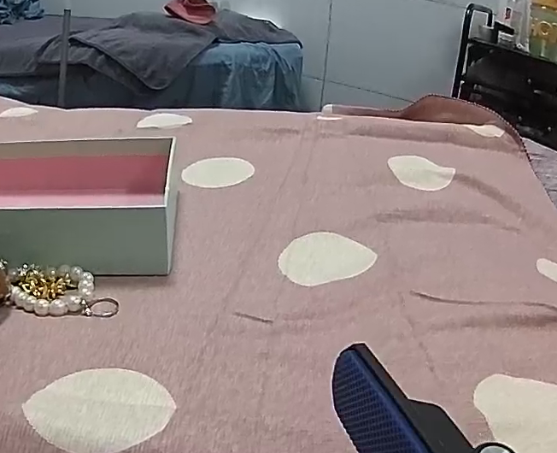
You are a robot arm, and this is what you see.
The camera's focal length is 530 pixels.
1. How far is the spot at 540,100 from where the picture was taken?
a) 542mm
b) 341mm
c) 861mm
c) 861mm
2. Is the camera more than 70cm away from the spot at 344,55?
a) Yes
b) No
a) Yes
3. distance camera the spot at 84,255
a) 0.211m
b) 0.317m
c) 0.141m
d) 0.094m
b) 0.317m
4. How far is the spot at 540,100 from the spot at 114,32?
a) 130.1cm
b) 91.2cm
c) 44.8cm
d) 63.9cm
b) 91.2cm
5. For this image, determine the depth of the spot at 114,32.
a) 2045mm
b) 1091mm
b) 1091mm
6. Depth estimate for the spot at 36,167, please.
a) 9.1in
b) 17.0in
b) 17.0in
